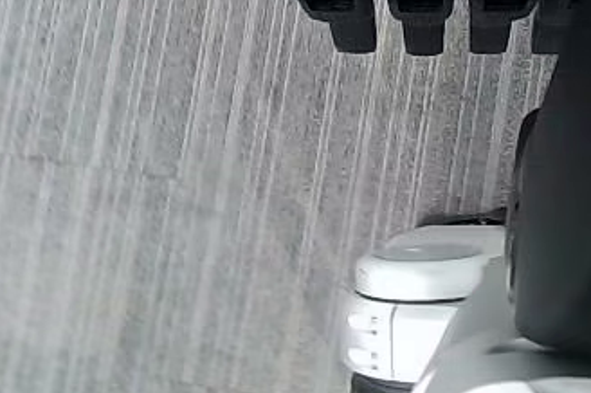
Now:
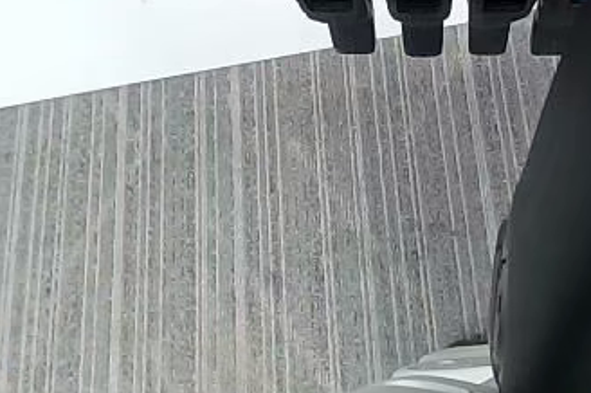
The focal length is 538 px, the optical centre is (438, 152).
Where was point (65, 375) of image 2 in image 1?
[50, 128]
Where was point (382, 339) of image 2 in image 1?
[367, 178]
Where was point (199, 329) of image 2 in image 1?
[190, 119]
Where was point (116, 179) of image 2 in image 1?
out of view
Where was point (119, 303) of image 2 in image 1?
[115, 73]
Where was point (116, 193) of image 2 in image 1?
out of view
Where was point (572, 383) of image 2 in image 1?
on the gripper
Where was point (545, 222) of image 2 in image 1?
on the gripper
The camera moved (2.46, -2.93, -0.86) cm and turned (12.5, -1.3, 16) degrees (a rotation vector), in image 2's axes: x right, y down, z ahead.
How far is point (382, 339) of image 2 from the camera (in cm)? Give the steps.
Same point in image 1: (367, 178)
Lens distortion: small
Corrected for the turn = (367, 178) rotated by (-12.5, 1.3, -16) degrees = (404, 315)
Shift in y = 315 - 339 = -24 px
Pixels from centre = 315 - 152 = 163 px
Depth = (focal length * move down - pixels from centre * move ahead) / shift = (538 * (-2.93) - 163 * (-0.86)) / (-24) = (-1576.34 - (-140.18)) / (-24) = -1436.16 / (-24) = 59.8 cm
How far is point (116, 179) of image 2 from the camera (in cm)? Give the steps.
Same point in image 1: out of view, so can't triangulate
Estimated depth ~ 70.3 cm
